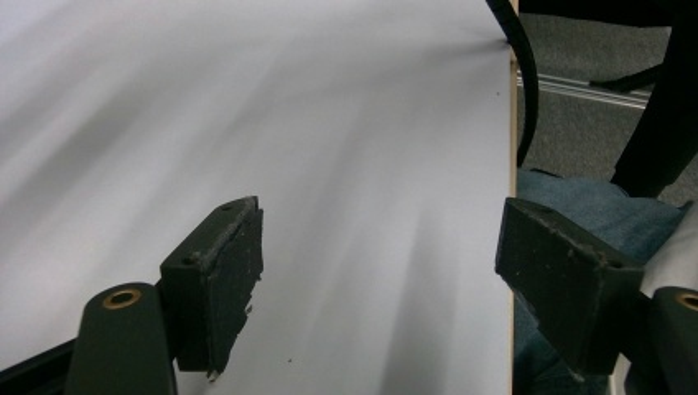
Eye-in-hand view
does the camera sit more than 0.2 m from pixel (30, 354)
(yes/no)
no

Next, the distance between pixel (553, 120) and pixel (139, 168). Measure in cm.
The vector from pixel (553, 120) to pixel (139, 168) has a length of 117.1 cm.

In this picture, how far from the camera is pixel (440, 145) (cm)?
From the lens, pixel (440, 145) is about 19.0 cm away.

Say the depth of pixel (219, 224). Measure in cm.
Pixel (219, 224) has a depth from the camera of 8.2 cm.

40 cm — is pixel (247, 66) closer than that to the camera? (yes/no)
yes

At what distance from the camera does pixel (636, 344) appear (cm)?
The distance from the camera to pixel (636, 344) is 6.6 cm.

